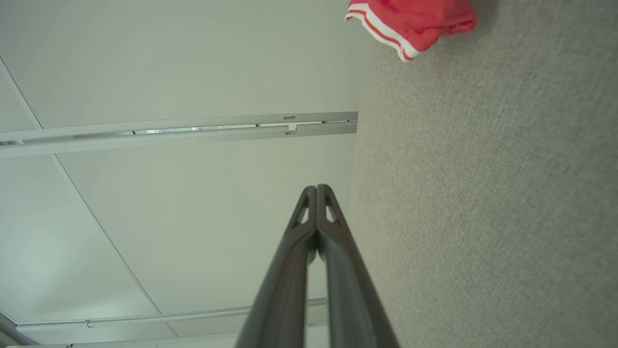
Prompt: Which is at less depth: the spot at pixel (283,35) or the spot at pixel (490,272)?
Response: spot at pixel (490,272)

Prompt: depth check: the spot at pixel (196,213) vs the spot at pixel (428,162), which is farther
Response: spot at pixel (196,213)

Prompt: Seen from the camera, which is farther off, the spot at pixel (481,94) or the spot at pixel (519,133)?
Response: spot at pixel (481,94)

